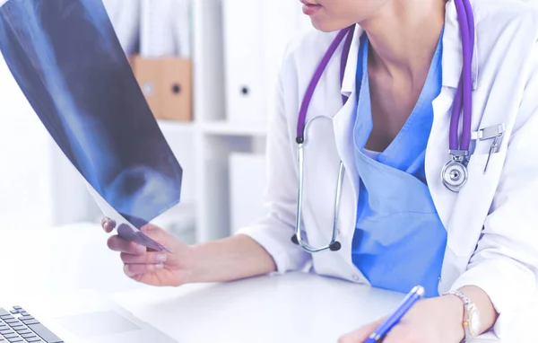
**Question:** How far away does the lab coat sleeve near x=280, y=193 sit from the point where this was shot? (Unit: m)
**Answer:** 1.61 m.

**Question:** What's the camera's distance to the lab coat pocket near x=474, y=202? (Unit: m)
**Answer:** 1.33 m.

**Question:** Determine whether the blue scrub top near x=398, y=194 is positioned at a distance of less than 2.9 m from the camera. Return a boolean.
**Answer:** True

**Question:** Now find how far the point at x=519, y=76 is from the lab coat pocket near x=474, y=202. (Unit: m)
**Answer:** 0.17 m.

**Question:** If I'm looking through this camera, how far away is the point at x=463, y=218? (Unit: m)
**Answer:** 1.34 m.

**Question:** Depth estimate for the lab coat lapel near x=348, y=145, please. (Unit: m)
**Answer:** 1.47 m.

